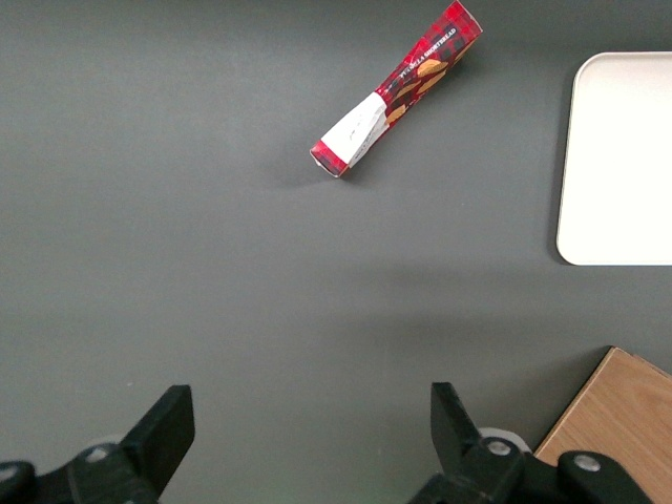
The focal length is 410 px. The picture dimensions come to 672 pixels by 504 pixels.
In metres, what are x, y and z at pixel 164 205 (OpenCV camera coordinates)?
(-0.235, -0.070, 0.547)

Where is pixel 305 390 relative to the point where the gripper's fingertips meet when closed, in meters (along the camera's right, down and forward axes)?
(-0.038, 0.143, 0.437)

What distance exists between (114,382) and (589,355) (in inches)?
27.42

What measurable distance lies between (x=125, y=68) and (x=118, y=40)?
0.110 feet

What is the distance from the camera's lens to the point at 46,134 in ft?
1.740

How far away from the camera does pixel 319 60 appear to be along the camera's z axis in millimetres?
509

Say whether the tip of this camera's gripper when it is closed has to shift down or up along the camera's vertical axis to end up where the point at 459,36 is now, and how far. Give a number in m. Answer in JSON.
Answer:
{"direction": "up", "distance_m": 0.273}

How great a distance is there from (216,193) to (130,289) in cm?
18.7

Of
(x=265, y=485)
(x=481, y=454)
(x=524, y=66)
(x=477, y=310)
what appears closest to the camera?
(x=481, y=454)

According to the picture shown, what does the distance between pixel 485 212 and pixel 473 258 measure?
6.4 centimetres

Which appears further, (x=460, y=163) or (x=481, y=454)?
(x=460, y=163)

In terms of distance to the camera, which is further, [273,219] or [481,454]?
[273,219]

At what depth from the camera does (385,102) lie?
418mm

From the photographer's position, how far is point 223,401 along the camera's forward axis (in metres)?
0.607

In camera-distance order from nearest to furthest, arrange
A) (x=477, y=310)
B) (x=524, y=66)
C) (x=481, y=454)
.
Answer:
(x=481, y=454) < (x=524, y=66) < (x=477, y=310)

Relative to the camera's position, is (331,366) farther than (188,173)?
Yes

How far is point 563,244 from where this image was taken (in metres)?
0.547

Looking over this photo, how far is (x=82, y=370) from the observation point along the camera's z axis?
0.599 metres

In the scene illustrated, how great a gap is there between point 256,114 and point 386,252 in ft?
0.814

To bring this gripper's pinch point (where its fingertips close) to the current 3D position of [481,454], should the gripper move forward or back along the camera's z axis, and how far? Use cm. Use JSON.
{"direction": "back", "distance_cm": 6.1}

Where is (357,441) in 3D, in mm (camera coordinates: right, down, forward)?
(28, 280, 617)

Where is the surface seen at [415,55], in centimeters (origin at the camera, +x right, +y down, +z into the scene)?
(7.6, -20.2, 40.5)

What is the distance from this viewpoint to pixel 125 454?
0.107 meters

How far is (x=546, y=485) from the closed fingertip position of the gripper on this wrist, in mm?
91

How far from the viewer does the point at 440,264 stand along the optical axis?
55.9 cm

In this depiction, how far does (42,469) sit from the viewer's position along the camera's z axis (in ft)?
2.082

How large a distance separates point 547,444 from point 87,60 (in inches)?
32.41
